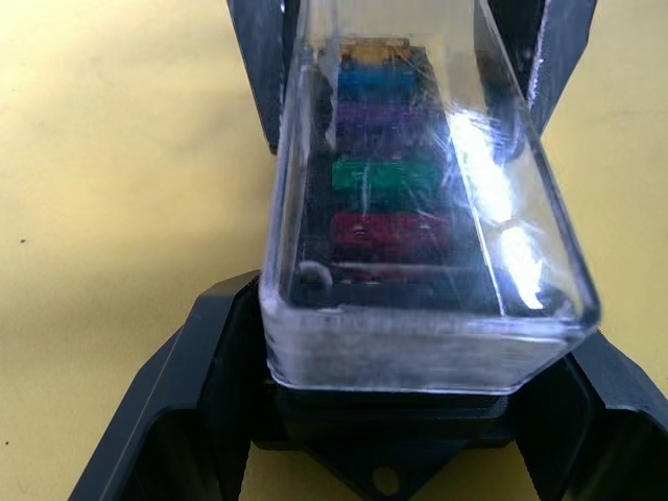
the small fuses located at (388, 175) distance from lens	66 mm
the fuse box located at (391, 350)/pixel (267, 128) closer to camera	The fuse box located at (391, 350)
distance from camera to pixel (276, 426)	76 mm
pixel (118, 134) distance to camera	138 mm
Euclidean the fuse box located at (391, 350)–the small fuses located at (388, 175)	27 mm
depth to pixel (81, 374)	94 mm
